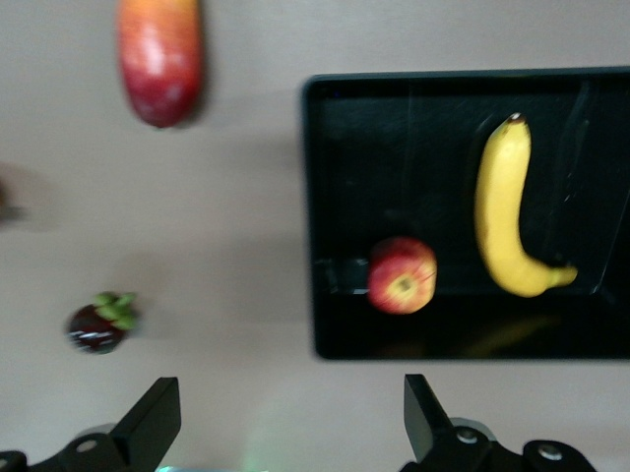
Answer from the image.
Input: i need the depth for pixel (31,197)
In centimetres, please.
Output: 39.8
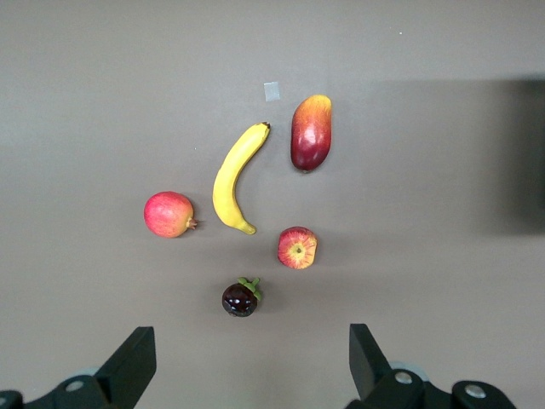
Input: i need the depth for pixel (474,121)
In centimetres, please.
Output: 54.5
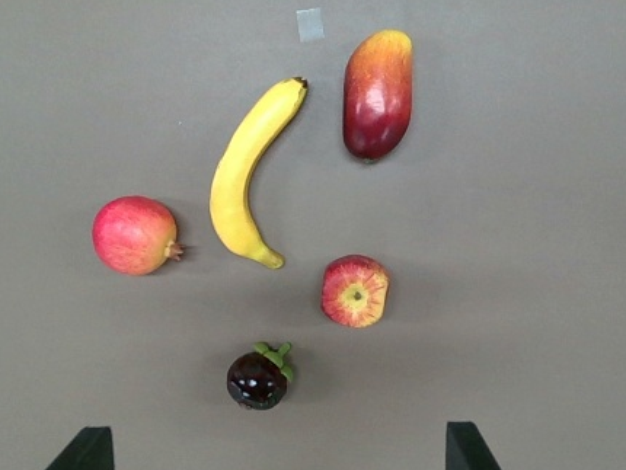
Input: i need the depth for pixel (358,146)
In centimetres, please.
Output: 52.0
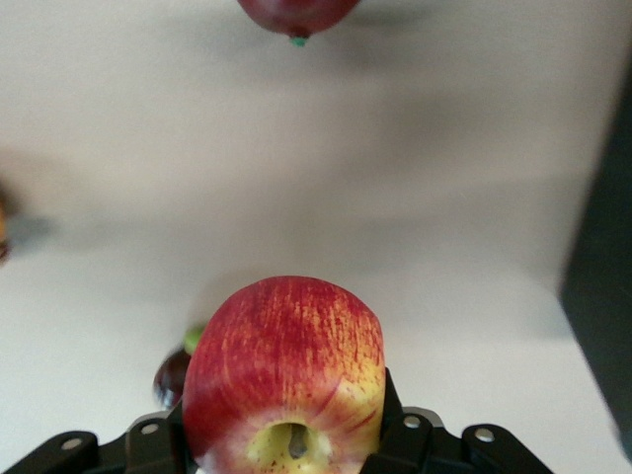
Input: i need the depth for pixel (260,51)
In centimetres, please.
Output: 17.7
